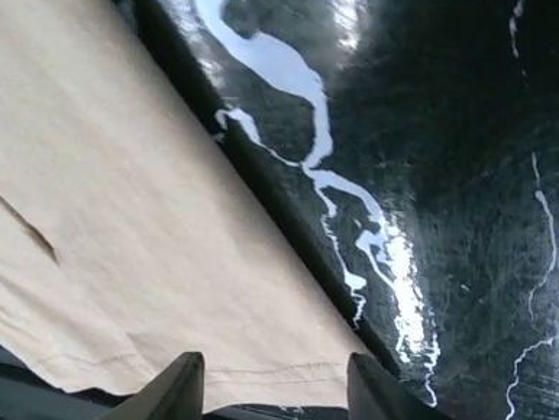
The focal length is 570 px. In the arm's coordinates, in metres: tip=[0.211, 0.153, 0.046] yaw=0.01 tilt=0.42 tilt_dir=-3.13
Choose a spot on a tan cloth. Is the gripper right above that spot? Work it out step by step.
Tan cloth: pixel (0, 133)
Going straight down, the gripper lands at: (327, 263)
Error right in the picture ~ -0.111 m
Error up in the picture ~ 0.021 m
Picture right, in the arm's axes = (cos(yaw), sin(yaw)) = (cos(0.01), sin(0.01)) = (1.000, 0.010)
Picture up, in the arm's axes = (-sin(yaw), cos(yaw)) = (-0.010, 1.000)
Move = error right * picture right + error up * picture up = -0.111 * (1.000, 0.010) + 0.021 * (-0.010, 1.000) = (-0.111, 0.020) m
Goal = tip + move = (0.211, 0.153) + (-0.111, 0.020) = (0.100, 0.173) m
Distance to move = sqrt((-0.111)**2 + 0.020**2) = 0.113 m
Lined up (within 0.02 m)? 0.113 >= 0.02, so no
